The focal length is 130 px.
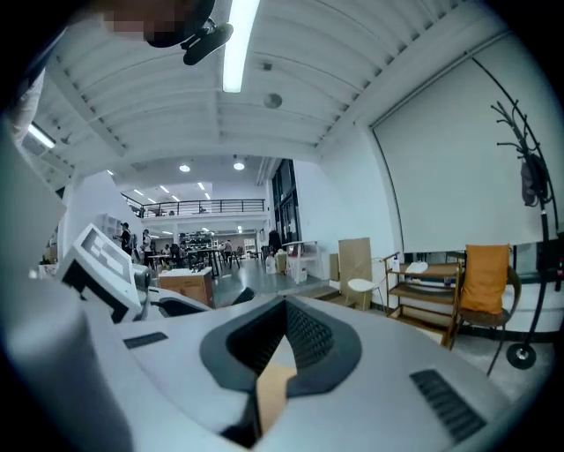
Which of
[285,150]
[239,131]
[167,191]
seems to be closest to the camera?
[239,131]

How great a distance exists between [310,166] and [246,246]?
3194 mm

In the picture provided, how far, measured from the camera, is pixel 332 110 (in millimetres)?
1614

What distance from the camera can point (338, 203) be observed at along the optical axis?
7.226ft

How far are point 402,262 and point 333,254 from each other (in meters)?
1.191

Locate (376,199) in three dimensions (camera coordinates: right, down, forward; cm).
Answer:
(118.8, -37.9, 149.7)

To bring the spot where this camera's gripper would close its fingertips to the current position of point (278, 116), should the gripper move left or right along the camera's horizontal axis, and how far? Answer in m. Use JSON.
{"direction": "left", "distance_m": 0.102}

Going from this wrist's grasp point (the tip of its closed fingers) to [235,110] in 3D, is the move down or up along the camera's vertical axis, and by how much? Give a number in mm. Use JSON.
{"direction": "up", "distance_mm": 1778}

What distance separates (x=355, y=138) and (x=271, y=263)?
3.279 metres

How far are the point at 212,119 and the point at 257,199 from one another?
10.674 feet

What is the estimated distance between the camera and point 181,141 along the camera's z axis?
1.651m

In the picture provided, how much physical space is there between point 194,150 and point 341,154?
2.527m

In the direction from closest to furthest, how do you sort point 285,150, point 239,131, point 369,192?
1. point 369,192
2. point 239,131
3. point 285,150

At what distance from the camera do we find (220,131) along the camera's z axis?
1801 millimetres

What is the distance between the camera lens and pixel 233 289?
2.249 m

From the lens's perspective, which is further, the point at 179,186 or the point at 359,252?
the point at 179,186

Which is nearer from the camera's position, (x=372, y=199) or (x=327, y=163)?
(x=372, y=199)

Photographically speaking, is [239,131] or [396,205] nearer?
[396,205]

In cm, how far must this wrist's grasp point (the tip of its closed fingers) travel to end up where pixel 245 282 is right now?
287.6

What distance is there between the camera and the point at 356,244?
72.84 inches

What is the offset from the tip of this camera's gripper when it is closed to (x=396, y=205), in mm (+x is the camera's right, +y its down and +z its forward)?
(1432, -360, 1287)

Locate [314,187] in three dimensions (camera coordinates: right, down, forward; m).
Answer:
(0.669, -0.952, 2.919)

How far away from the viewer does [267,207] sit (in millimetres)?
4590

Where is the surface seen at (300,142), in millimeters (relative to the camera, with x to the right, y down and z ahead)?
(325, -1761, 2405)

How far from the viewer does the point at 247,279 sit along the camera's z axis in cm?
290.0

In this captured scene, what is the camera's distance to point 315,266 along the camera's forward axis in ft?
8.629

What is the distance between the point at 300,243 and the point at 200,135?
2.577 metres
